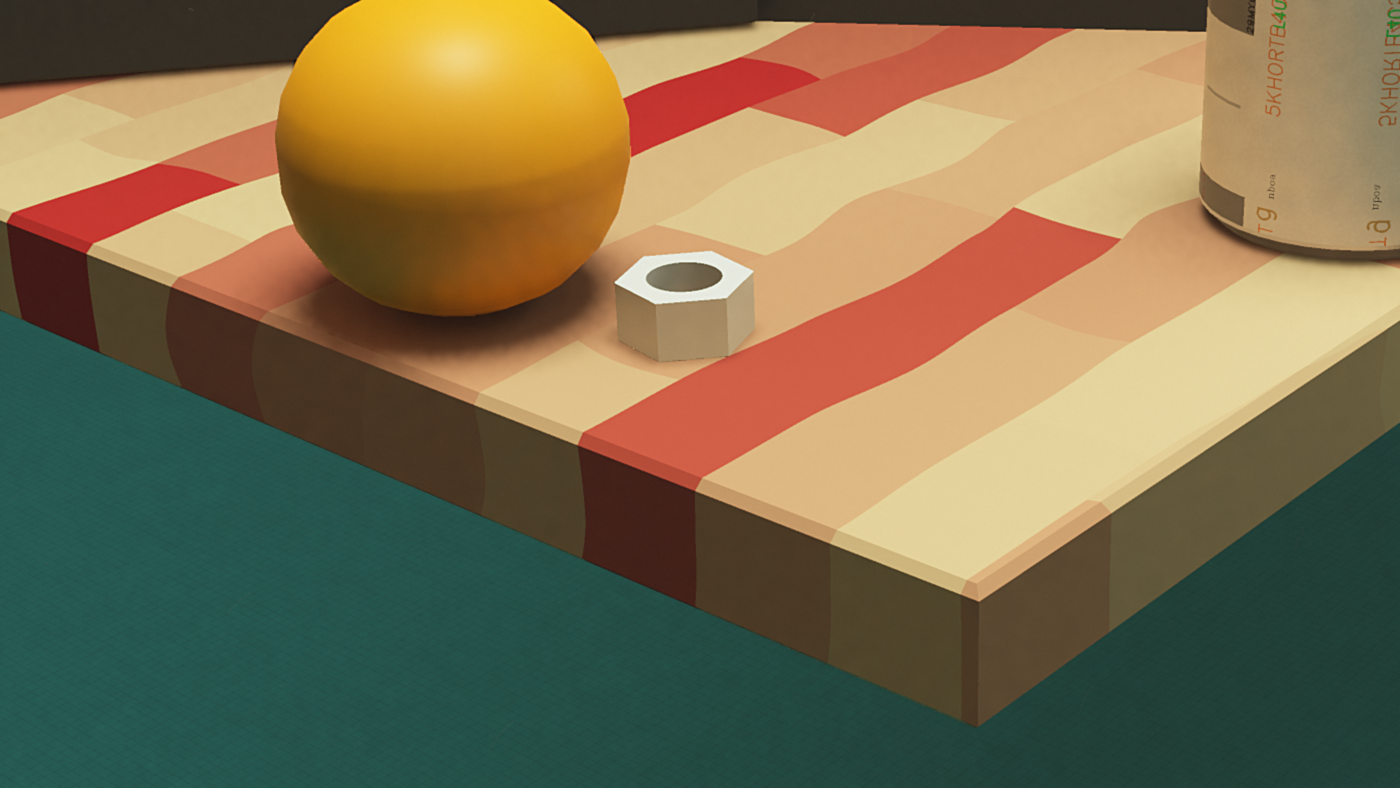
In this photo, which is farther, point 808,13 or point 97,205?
point 808,13

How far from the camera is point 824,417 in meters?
0.510

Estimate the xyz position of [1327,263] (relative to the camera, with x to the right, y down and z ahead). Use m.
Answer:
(0.140, -0.029, 0.570)

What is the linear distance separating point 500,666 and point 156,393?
61.2 centimetres

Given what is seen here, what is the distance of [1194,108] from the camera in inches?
26.13

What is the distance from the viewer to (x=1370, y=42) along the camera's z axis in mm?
544

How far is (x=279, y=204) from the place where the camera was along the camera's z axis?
62.7 cm

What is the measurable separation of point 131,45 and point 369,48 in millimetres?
210

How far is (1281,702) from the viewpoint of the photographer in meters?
1.831

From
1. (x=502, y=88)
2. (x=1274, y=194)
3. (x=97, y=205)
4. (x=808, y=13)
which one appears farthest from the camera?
(x=808, y=13)

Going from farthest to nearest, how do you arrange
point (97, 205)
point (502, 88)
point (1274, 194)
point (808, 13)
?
point (808, 13) → point (97, 205) → point (1274, 194) → point (502, 88)

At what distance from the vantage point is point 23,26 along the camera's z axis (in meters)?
0.708

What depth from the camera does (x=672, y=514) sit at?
495 millimetres

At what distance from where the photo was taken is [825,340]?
54.3cm

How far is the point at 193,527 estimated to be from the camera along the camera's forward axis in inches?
83.97

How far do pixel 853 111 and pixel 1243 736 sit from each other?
121.4 centimetres

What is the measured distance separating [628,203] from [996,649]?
0.199 m

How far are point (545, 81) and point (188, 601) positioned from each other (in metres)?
1.558

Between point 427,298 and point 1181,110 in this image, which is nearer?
point 427,298

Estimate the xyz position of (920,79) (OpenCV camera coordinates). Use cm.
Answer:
(6.0, -8.5, 69.3)

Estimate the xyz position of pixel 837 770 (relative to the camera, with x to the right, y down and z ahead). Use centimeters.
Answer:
(9.5, 26.1, 177.6)

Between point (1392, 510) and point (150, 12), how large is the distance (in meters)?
1.556
